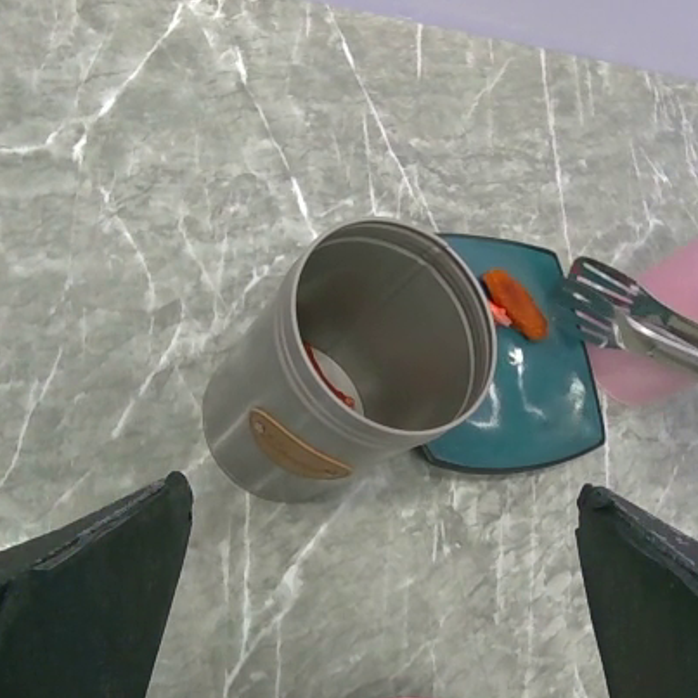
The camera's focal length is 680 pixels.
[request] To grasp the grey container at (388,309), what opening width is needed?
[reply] about 9 centimeters
